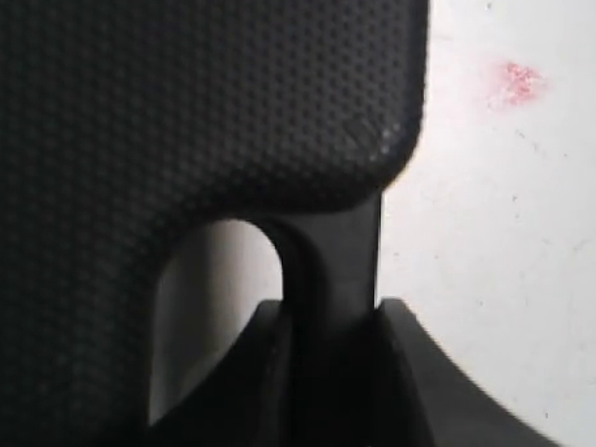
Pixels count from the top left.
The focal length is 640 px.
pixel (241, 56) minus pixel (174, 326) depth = -6.7 cm.
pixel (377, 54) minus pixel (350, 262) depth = -2.5 cm.
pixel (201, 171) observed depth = 7.5 cm.
